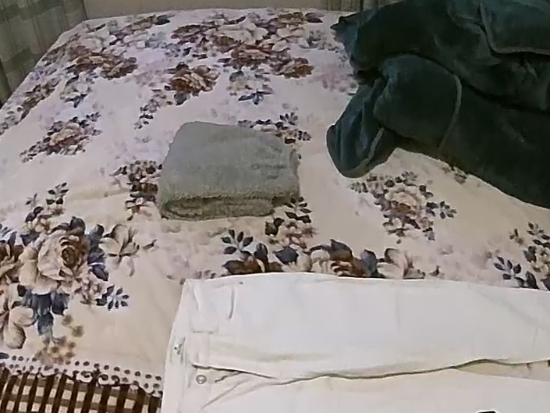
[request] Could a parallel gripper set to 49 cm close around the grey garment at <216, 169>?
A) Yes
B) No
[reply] A)
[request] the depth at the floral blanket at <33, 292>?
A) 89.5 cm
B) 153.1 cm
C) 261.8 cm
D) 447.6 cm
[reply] A)
